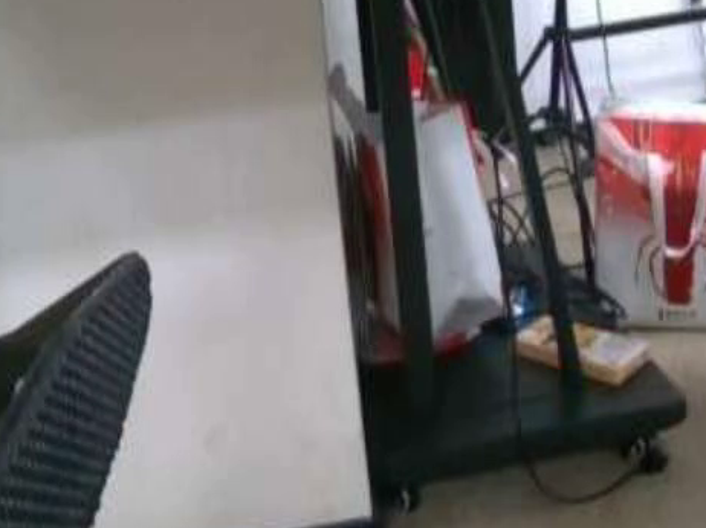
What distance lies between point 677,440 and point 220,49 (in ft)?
2.415

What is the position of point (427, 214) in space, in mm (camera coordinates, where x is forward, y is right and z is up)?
(1054, 109, 53)

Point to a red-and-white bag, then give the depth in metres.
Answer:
(689, 211), 1.247 metres

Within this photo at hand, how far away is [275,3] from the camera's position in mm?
777

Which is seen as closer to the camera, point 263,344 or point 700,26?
point 263,344

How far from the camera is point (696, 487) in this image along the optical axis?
0.944 m

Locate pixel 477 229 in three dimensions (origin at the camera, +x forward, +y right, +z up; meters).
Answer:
(1.082, 0.186, 0.038)

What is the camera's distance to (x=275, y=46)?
787 mm

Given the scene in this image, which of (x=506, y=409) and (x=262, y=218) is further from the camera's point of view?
(x=506, y=409)

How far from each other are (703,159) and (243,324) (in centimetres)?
83.6

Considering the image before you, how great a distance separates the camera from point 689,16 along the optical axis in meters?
2.715

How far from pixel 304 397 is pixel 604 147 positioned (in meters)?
0.724

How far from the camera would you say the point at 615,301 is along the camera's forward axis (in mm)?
1351

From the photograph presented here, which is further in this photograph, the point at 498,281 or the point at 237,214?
the point at 498,281

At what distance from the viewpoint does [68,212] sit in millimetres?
814

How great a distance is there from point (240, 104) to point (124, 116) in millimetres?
124

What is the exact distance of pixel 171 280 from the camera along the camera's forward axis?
836 mm

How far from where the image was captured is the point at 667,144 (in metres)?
1.267
